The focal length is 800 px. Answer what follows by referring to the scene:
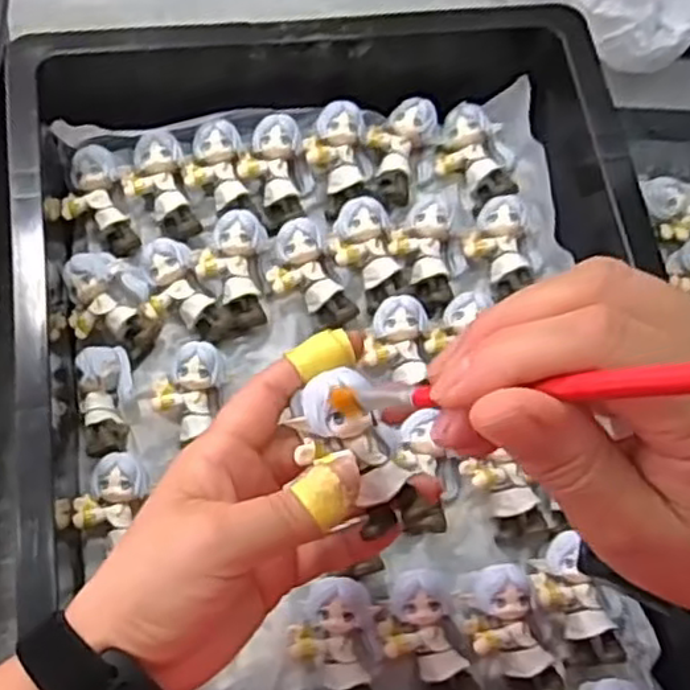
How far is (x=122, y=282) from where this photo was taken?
424 mm

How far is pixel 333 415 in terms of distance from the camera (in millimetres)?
286

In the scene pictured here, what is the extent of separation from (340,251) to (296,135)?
7.6 centimetres

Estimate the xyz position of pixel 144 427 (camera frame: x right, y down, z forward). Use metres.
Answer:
(-0.105, 0.043, 0.401)

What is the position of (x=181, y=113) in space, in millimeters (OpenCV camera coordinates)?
(-96, -128, 470)

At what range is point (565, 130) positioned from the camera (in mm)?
494

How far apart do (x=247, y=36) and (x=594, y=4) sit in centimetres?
21.7

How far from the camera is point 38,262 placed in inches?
14.24

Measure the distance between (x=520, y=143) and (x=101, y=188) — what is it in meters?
0.241

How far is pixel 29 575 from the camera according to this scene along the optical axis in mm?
300

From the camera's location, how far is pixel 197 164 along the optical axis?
46.3 cm

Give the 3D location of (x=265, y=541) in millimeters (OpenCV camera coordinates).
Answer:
(-26, 64, 250)

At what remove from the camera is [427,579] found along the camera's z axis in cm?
36.2

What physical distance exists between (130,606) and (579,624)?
23.2 cm

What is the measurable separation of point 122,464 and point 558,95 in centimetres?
31.5

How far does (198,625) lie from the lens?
24.3 cm

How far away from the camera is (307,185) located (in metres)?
0.485
